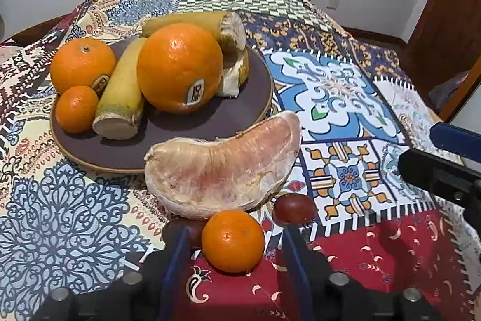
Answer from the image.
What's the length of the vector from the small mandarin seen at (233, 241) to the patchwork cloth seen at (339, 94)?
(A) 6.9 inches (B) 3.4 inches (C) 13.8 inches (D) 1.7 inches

(A)

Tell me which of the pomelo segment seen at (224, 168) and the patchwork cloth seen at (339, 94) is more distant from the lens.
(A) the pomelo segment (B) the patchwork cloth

(B)

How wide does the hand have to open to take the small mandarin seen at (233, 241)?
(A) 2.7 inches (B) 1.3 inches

(B)

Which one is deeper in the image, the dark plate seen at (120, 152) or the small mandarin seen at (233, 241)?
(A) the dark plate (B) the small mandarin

(A)

